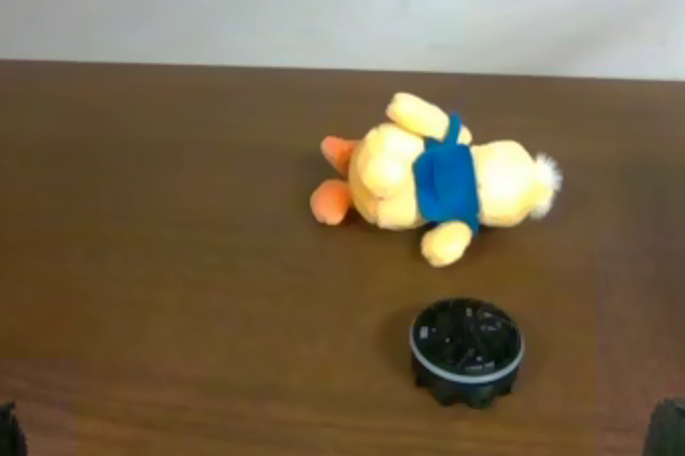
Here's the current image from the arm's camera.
Prompt: How wide should I open the fingers to get around the small black round disc at (465, 337)? A rough figure will do.
Response: roughly 5cm

Prompt: If I'm looking through this camera, how far away is the small black round disc at (465, 337)? A rough figure will do.
Response: roughly 31cm

